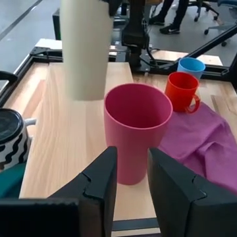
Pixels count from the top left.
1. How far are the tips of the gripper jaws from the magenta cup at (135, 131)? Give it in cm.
10.8
